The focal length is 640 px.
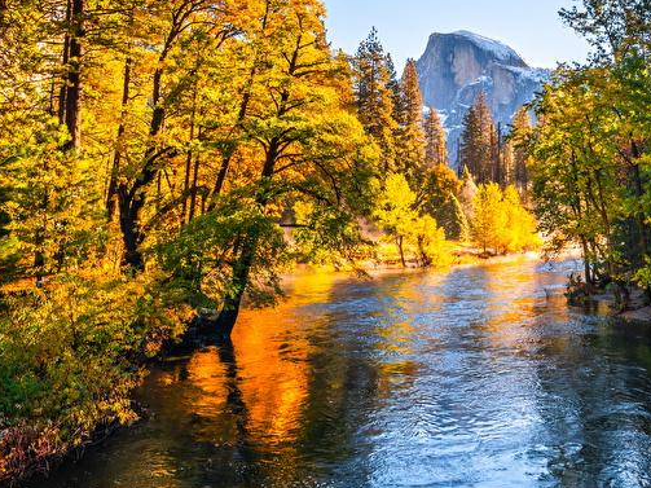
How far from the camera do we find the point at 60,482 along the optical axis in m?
14.2

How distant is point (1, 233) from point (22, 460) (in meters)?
5.72

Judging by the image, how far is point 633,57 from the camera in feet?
84.0

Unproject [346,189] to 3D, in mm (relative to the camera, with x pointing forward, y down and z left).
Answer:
(24276, -2133, -978)

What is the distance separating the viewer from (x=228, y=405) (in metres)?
18.7

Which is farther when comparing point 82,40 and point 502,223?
point 502,223

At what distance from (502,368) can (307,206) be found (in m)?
9.17

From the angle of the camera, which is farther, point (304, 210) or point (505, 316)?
point (505, 316)

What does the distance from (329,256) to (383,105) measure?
133 ft

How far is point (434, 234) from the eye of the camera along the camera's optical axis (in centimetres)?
6520

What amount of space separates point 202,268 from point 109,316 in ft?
21.1

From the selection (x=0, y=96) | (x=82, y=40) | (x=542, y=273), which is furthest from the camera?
(x=542, y=273)

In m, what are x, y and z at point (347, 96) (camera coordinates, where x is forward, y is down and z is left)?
(36.41, -8.51, -1.48)

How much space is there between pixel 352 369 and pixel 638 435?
10.3 meters

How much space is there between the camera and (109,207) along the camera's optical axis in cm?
2151

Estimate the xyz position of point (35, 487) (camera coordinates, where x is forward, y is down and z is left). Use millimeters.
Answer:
(14014, 4202, 4889)

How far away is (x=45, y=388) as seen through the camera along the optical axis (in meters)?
15.0

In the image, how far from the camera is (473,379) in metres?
20.0

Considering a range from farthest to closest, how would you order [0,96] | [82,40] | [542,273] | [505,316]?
[542,273] > [505,316] > [82,40] > [0,96]

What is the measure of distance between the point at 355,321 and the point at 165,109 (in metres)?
14.1

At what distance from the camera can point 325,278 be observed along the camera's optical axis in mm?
55760

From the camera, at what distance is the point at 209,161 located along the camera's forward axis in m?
24.5

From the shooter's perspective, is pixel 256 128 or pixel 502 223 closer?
pixel 256 128
